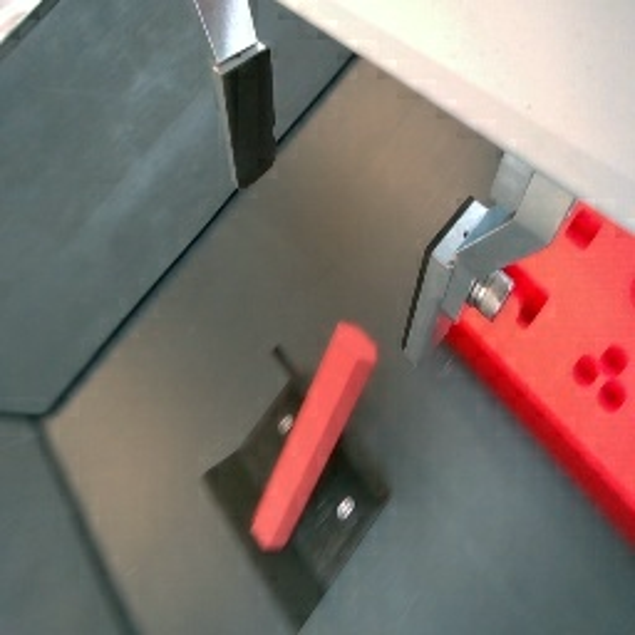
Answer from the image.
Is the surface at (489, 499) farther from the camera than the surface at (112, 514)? No
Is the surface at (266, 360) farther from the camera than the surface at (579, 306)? Yes
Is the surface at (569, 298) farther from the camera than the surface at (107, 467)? No
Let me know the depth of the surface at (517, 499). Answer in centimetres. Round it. 31
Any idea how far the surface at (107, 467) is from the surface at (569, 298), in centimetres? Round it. 43
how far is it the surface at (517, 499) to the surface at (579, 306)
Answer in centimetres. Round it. 13
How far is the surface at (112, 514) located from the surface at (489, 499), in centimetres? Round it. 34
